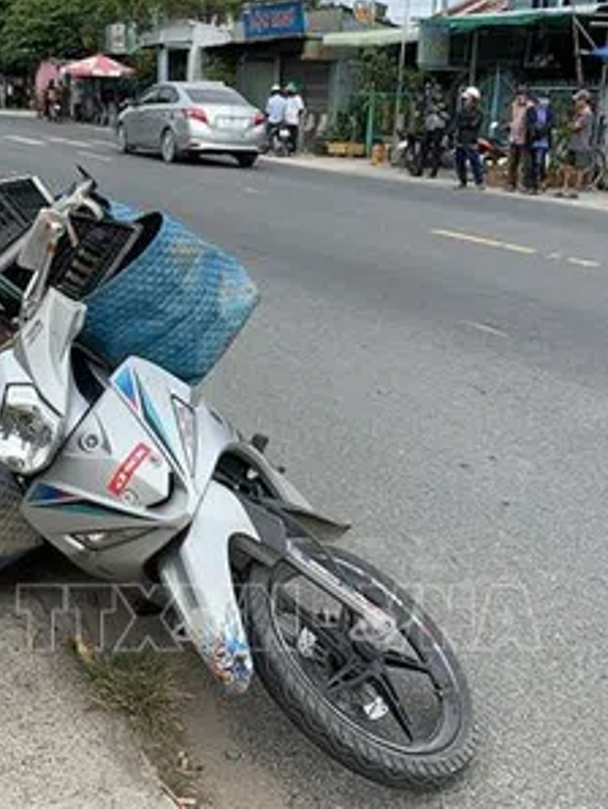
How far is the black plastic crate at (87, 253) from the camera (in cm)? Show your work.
Endpoints: (116, 219), (67, 296)
Real size ≈ 25.5 cm
Size in the image = sqrt((116 - 67)^2 + (296 - 219)^2) = 91 px
Focal length ≈ 1160 px
Distance from the camera = focal length * real size / size in the image = 1160 * 25.5 / 91 = 325.1 cm
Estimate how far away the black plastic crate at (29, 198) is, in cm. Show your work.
Endpoints: (1, 180), (35, 217)
Real size ≈ 16.4 cm
Size in the image = sqrt((35 - 1)^2 + (217 - 180)^2) = 50 px
Distance from the camera = focal length * real size / size in the image = 1160 * 16.4 / 50 = 380.5 cm
